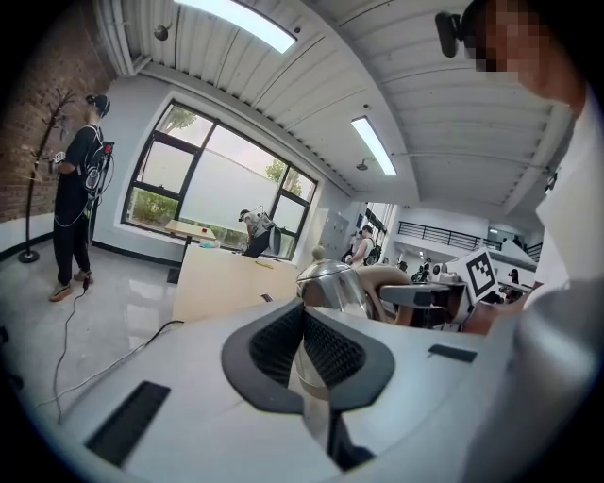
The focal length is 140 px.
which is deeper the point at (181, 154) or the kettle at (330, 282)
Answer in JSON.

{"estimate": "point at (181, 154)"}

The kettle at (330, 282) to the point at (290, 187), how far? Measure in metres. Answer in JSON.

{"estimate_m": 3.18}

Need depth of the point at (290, 187) from the camera. Measure in metres. Answer in JSON.

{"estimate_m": 3.09}

Find the depth of the point at (226, 197). Measure in metres. Answer in JSON.

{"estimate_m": 2.35}

which is deeper the point at (364, 204) or the point at (401, 188)
Answer in JSON.

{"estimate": "point at (364, 204)"}

